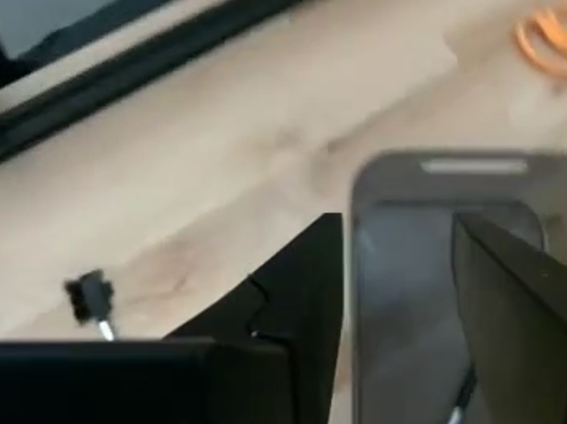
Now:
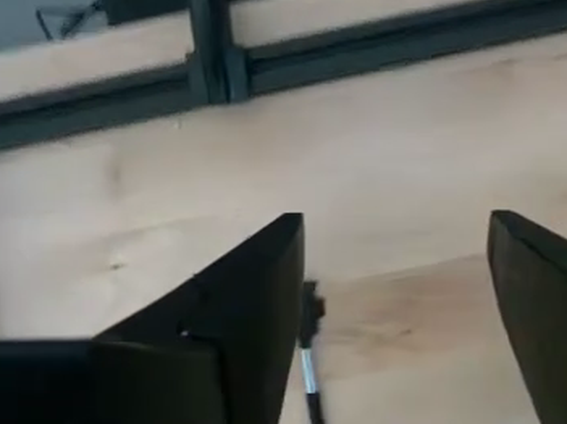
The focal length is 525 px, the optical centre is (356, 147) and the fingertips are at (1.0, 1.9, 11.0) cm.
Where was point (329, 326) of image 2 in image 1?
[120, 300]
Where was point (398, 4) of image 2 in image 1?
[99, 57]
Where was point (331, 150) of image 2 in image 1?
[87, 173]
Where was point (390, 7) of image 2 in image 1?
[93, 61]
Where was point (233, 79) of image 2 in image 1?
out of view
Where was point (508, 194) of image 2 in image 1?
[226, 159]
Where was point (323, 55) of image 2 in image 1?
[52, 106]
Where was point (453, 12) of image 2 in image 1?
[143, 48]
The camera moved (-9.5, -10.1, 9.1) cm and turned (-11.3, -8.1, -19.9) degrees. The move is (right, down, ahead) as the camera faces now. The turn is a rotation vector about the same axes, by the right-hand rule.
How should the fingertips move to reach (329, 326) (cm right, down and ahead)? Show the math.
Match in image 1: (120, 300)
Lens distortion: small
Without the rotation = (120, 300) rotated by (11.3, 8.1, 19.9) degrees = (190, 120)
Shift in y = 120 - 326 = -206 px
Pixels from centre = 120 - 147 = -27 px
Depth = (focal length · move down - pixels from centre · move ahead) / shift = (525 · (-10.1) - (-27) · 9.1) / (-206) = (-5302.5 - (-245.7)) / (-206) = -5056.8 / (-206) = 24.5 cm
Right of the camera = (x - centre x) · depth / focal length = (329 - 356) · 24.5 / 525 = -1.3 cm
Down from the camera = (y - centre y) · depth / focal length = (326 - 147) · 24.5 / 525 = 8.4 cm
Offset = (right, down, depth) - fingertips = (-1.3, 8.4, 24.5) - (1.0, 1.9, 11.0) = (-2.3, 6.5, 13.5) cm
Would the fingertips close on that exact spot? no
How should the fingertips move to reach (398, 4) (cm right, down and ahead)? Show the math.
Match in image 1: (99, 57)
Lens distortion: small
Without the rotation = (99, 57) rotated by (11.3, 8.1, 19.9) degrees = (234, -118)
Shift in x = 234 - 398 = -164 px
Pixels from centre = 234 - 356 = -122 px
Depth = (focal length · move right - pixels from centre · move ahead) / shift = (525 · (-9.5) - (-122) · 9.1) / (-164) = (-4987.5 - (-1110.2)) / (-164) = -3877.3 / (-164) = 23.6 cm
Right of the camera = (x - centre x) · depth / focal length = (398 - 356) · 23.6 / 525 = 1.9 cm
Down from the camera = (y - centre y) · depth / focal length = (4 - 147) · 23.6 / 525 = -6.4 cm
Offset = (right, down, depth) - fingertips = (1.9, -6.4, 23.6) - (1.0, 1.9, 11.0) = (0.9, -8.3, 12.6) cm
Would the fingertips close on that exact spot? no
